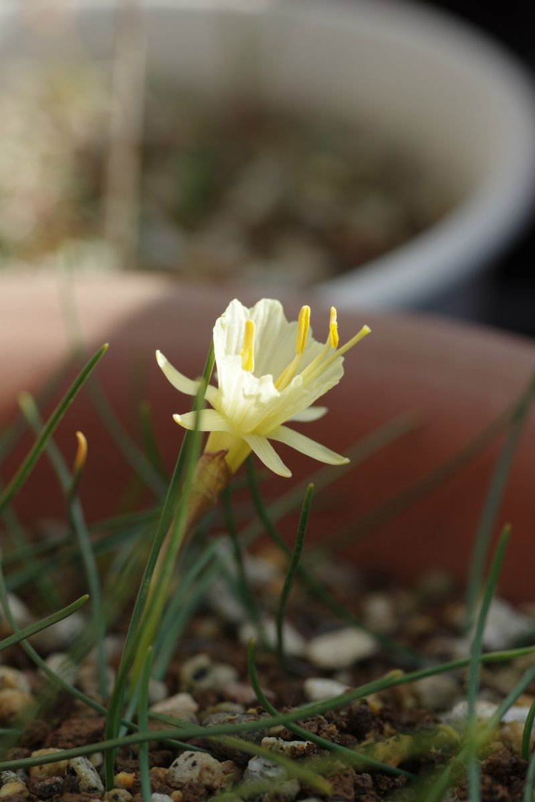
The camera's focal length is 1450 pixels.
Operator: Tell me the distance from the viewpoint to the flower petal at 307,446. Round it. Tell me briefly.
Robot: The estimated depth of the flower petal at 307,446 from the camera is 0.23 m.
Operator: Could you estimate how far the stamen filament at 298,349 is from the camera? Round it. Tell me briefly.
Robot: From the lens, the stamen filament at 298,349 is about 0.23 m away.
